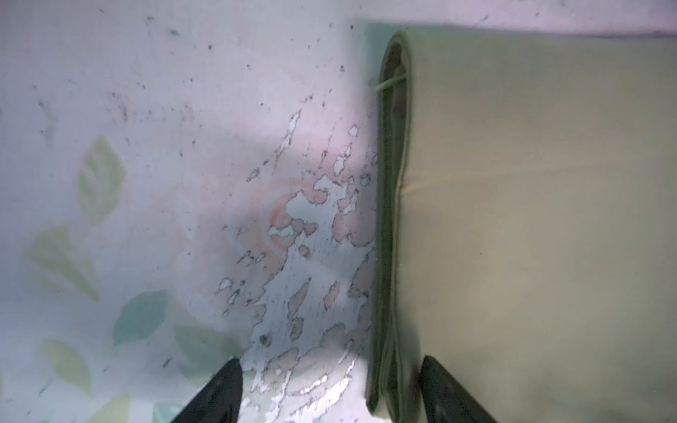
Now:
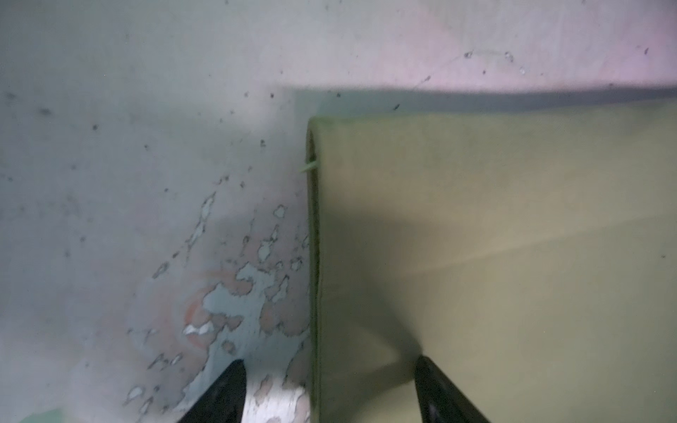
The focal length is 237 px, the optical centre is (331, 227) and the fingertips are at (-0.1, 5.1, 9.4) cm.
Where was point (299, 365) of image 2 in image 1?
[363, 275]
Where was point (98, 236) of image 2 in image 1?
[206, 140]
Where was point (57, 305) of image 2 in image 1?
[170, 197]
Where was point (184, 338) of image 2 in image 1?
[268, 238]
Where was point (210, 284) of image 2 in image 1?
[292, 191]
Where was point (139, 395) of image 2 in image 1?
[228, 286]
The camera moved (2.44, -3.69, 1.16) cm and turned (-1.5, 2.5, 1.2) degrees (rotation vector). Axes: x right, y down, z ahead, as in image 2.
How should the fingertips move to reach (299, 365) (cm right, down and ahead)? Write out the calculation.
Match in image 1: (363, 275)
Lens distortion: small
Corrected for the turn = (363, 275) rotated by (1.5, -2.5, -1.2) degrees = (353, 268)
Parallax in y = 268 - 365 = -97 px
Pixels from centre = 268 - 227 = 41 px
Depth = (focal length * move down - pixels from centre * move ahead) / parallax = (237 * (-3.69) - 41 * 1.16) / (-97) = (-874.53 - 47.56) / (-97) = -922.09 / (-97) = 9.5 cm
Right of the camera: about -1.3 cm
Down from the camera: about 5.2 cm
From the fingertips = (right, down, depth) - fingertips = (-1.3, 5.2, 9.5) - (-0.1, 5.1, 9.4) = (-1.2, 0.1, 0.1) cm
Between the fingers? yes
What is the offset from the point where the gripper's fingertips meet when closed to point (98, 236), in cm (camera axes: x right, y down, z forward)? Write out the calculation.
Match in image 1: (206, 140)
Lens distortion: small, but non-square pixels can throw off triangulation
Depth: about 8.1 cm
Right of the camera = (x - centre x) * depth / focal length = (98 - 331) * 8.1 / 237 = -8.0 cm
Down from the camera = (y - centre y) * depth / focal length = (236 - 227) * 8.1 / 237 = 0.3 cm
From the fingertips = (right, down, depth) - fingertips = (-8.0, 0.3, 8.1) - (-0.1, 5.1, 9.4) = (-7.9, -4.8, -1.3) cm
Between the fingers? no
